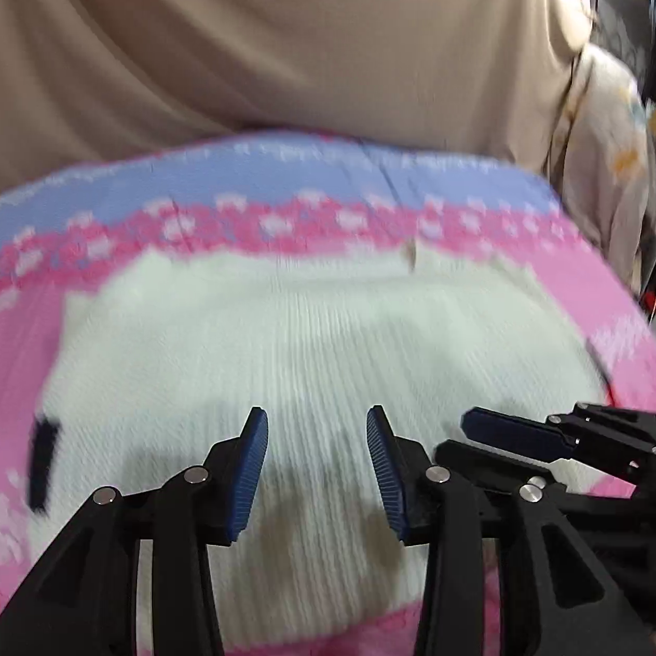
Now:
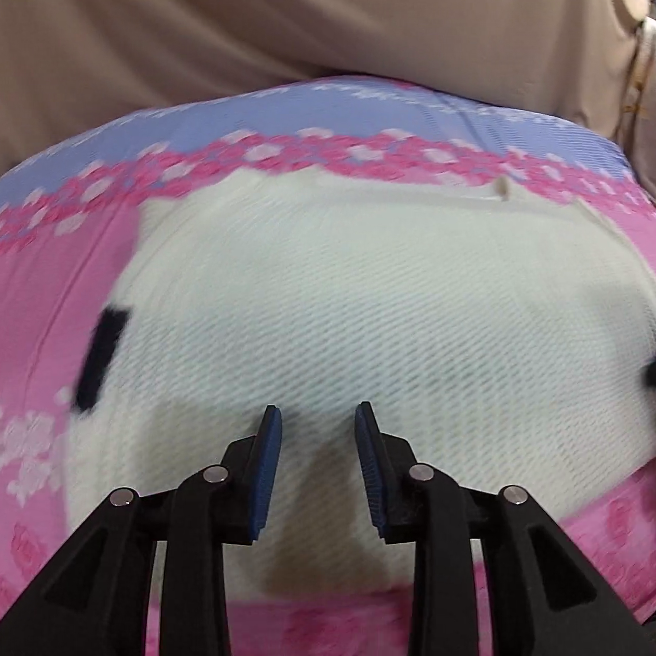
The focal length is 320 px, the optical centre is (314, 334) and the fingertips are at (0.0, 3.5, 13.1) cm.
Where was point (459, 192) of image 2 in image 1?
[366, 262]
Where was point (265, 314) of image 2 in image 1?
[191, 413]
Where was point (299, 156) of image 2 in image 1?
[211, 230]
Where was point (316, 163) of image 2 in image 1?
[227, 238]
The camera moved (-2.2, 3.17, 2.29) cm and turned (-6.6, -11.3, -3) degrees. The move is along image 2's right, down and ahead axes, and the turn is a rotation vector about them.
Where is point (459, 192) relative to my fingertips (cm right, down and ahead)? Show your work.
In image 1: (366, 262)
Lens distortion: too large to triangulate
Depth by eye: about 25.0 cm
Right of the camera: about 13.2 cm
Down from the camera: about -13.0 cm
From the fingertips = (right, down, depth) - fingertips = (13.2, -13.0, 25.0) - (0.0, 3.5, 13.1) = (13.2, -16.5, 11.9) cm
Between the fingers? no
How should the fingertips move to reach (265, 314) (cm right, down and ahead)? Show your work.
In image 1: (191, 413)
Lens distortion: too large to triangulate
Depth by eye: about 13.9 cm
Right of the camera = (x - centre x) * depth / focal length = (265 - 314) * 13.9 / 320 = -2.1 cm
Down from the camera = (y - centre y) * depth / focal length = (314 - 334) * 13.9 / 320 = -0.9 cm
From the fingertips = (right, down, depth) - fingertips = (-2.1, -0.9, 13.9) - (0.0, 3.5, 13.1) = (-2.1, -4.4, 0.8) cm
Between the fingers? no
